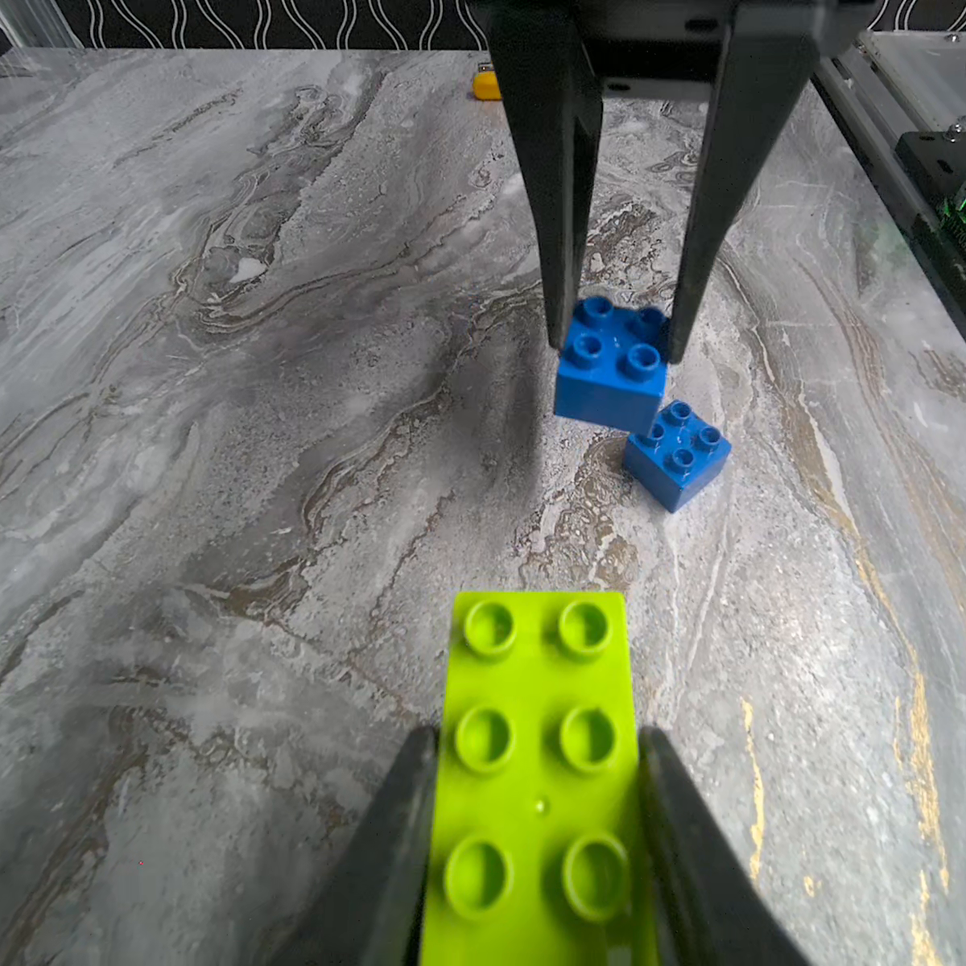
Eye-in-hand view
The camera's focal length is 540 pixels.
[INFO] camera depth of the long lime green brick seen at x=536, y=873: 8 centimetres.
